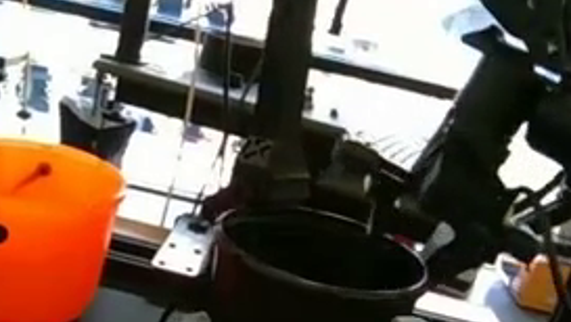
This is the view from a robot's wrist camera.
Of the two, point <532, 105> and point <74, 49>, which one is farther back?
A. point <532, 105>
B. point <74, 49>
B.
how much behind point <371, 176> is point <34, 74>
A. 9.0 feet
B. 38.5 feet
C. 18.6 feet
A.
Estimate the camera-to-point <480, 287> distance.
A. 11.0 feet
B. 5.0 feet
A.
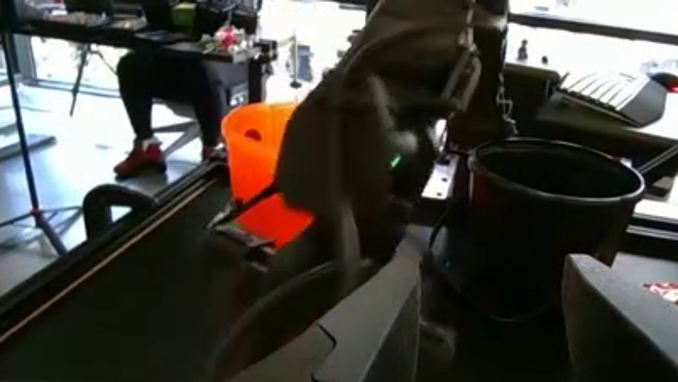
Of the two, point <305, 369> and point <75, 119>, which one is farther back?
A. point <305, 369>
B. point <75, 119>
B.
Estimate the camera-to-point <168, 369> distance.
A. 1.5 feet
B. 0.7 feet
A.
